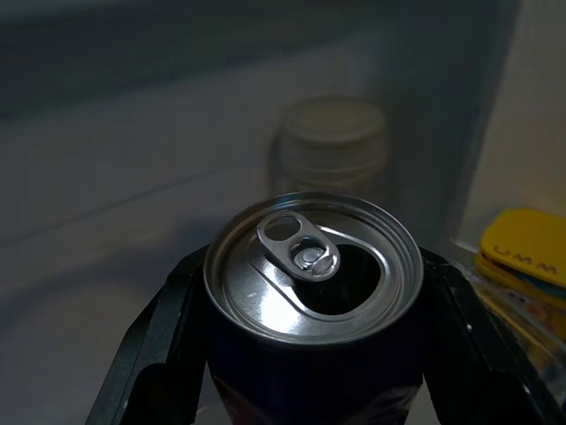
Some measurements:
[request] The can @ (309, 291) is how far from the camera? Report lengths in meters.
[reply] 0.076 meters
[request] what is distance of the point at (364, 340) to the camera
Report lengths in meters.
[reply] 0.067 meters
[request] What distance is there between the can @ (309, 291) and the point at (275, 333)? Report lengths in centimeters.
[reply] 1.3 centimeters
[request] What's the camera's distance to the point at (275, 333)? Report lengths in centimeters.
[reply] 6.8 centimeters
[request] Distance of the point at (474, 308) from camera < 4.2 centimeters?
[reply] no
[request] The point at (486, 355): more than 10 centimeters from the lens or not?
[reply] no
